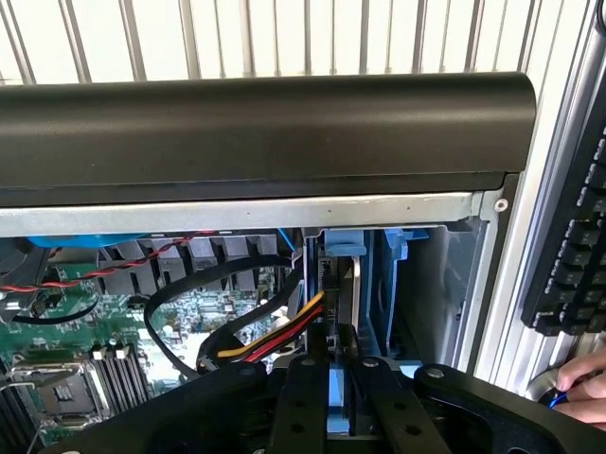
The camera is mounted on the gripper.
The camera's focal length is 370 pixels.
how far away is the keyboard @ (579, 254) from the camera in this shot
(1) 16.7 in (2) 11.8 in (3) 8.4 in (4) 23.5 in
2
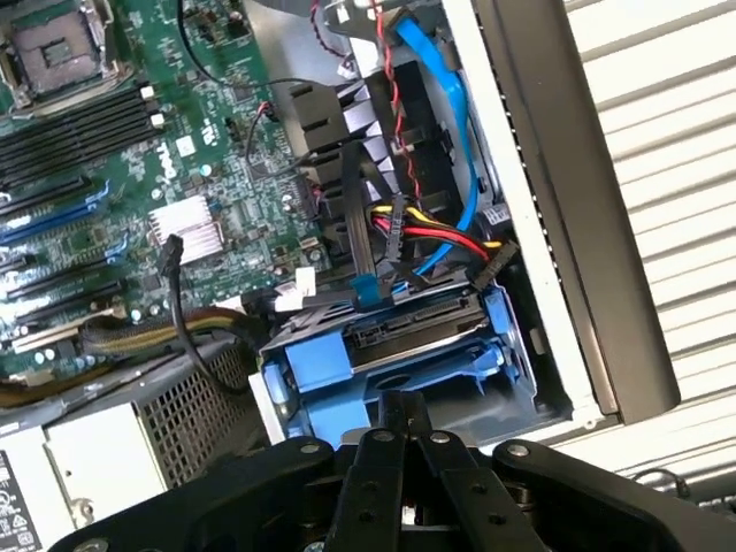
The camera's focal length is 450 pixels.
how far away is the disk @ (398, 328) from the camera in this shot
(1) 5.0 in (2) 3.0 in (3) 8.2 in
3
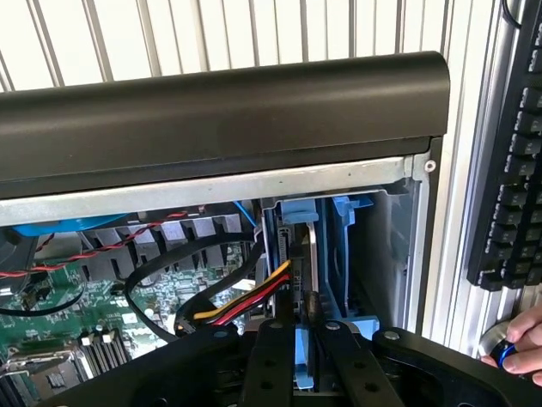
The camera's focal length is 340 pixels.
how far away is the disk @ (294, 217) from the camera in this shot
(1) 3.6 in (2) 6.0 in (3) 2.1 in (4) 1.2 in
2
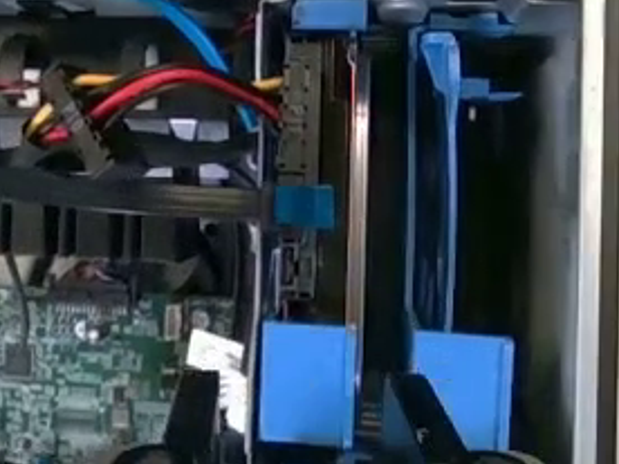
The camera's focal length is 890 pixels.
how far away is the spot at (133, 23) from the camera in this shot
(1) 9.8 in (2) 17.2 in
1
